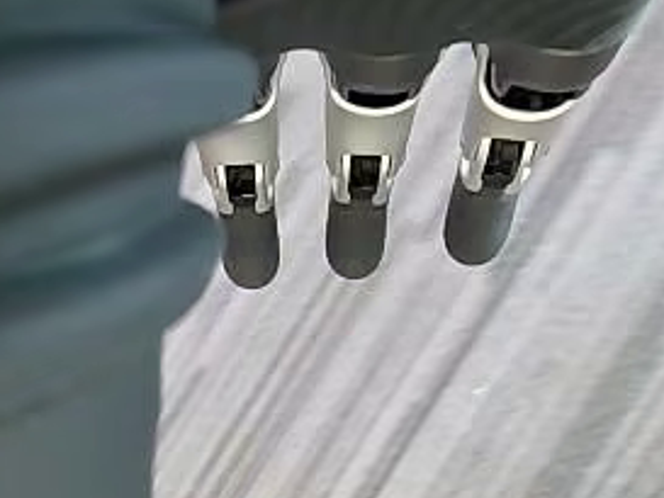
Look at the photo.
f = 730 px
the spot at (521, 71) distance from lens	11.8cm
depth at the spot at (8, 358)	5.1cm
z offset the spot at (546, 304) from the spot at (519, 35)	49.1cm
